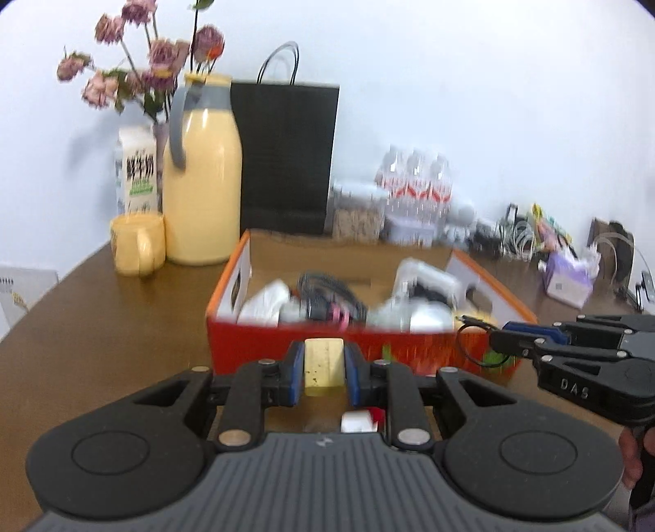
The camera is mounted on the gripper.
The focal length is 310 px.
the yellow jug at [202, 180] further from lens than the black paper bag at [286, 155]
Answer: No.
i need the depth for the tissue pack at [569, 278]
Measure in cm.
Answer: 48.0cm.
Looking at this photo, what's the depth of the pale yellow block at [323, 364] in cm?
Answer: 12.6cm.
